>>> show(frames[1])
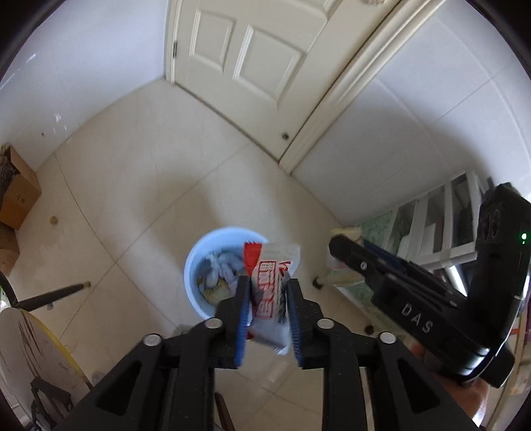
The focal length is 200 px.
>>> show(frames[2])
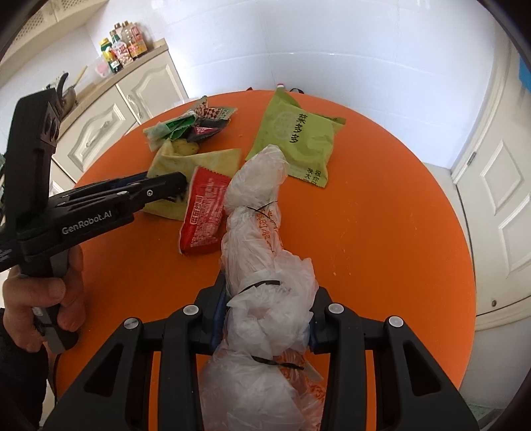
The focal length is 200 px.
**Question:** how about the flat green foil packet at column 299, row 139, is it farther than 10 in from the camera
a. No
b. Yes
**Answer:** a

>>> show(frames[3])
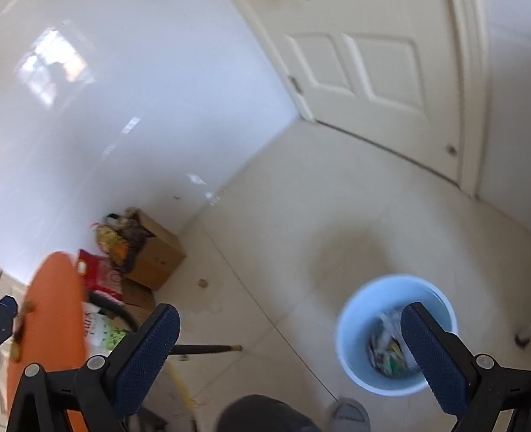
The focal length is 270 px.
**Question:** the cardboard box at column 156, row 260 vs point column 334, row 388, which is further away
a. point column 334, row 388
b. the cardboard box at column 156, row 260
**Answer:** b

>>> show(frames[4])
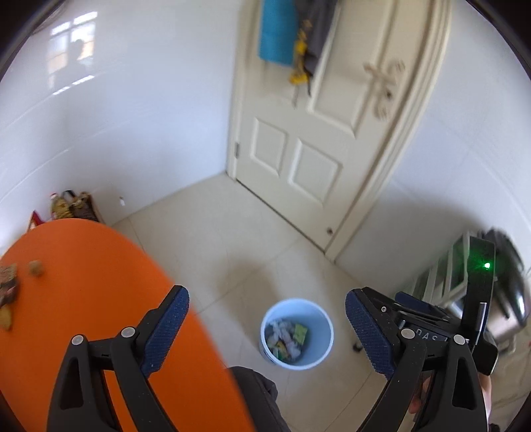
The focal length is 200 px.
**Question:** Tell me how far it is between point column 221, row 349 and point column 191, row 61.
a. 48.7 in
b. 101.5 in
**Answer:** a

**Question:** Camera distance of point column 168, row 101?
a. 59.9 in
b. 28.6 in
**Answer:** b

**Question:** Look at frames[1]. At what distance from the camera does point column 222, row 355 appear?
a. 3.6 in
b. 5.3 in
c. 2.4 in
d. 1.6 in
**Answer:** c

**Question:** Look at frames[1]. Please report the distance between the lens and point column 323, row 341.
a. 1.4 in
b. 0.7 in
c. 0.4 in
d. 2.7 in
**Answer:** d

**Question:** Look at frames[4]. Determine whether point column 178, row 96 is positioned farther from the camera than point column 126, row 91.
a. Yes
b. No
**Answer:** a

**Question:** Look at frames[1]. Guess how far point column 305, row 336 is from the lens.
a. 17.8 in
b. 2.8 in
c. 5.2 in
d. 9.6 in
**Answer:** b

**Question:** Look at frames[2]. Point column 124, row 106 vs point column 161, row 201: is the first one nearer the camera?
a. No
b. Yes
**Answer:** a

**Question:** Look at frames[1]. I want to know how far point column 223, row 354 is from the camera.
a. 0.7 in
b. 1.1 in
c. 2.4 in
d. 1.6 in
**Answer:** c

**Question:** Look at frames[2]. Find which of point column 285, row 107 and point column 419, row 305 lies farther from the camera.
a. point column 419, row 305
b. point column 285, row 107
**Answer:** b

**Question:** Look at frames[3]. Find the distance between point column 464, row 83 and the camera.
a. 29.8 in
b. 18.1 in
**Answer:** b

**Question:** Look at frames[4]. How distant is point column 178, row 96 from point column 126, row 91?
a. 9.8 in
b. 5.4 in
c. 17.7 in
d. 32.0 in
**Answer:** a

